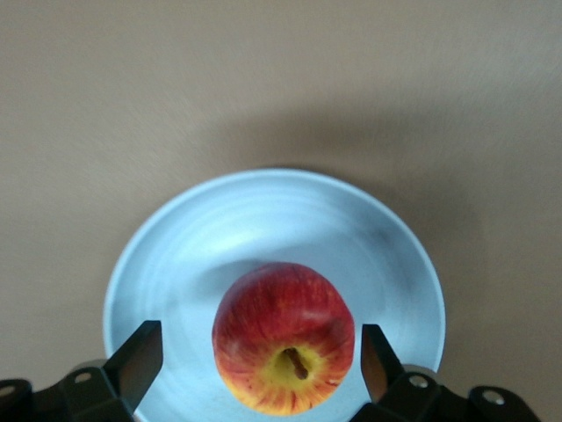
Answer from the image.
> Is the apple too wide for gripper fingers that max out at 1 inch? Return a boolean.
True
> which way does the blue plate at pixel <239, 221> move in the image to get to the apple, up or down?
Down
